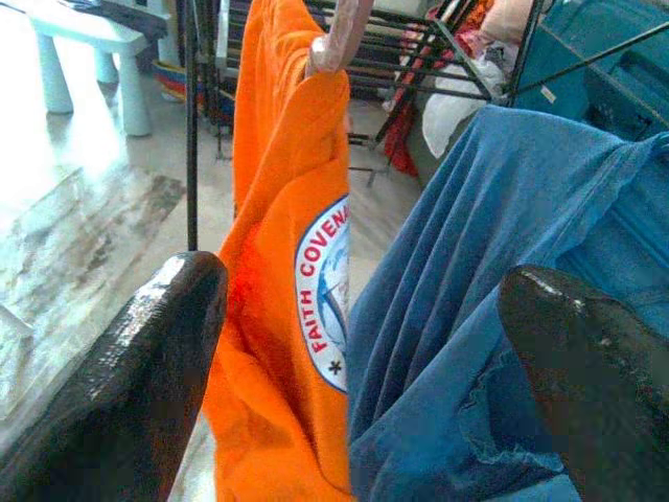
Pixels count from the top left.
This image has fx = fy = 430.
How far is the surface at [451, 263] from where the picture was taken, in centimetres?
The camera is 37.2 centimetres from the surface at [451, 263].
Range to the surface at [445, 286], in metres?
The surface at [445, 286] sits about 0.375 metres away.
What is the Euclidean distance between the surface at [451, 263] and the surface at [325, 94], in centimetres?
Just about 25.6 centimetres.
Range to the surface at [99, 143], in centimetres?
Around 116.8 centimetres.
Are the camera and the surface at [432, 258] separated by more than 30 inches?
no
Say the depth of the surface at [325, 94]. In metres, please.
Close to 0.149 metres.
